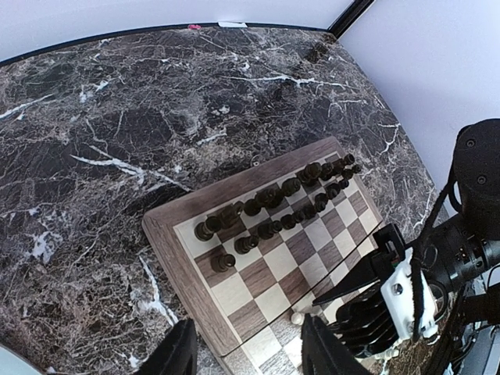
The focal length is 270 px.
> The white pawn, left of the hand or right of it?
Looks like right.
> How far does the chessboard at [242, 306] lie from the point of view of this shot (cm)?
It's 22.5 cm away.
> how much do we shift the wrist sideways to center the fingers on the chessboard
(in cm)
My estimate is 0.4 cm to the left.
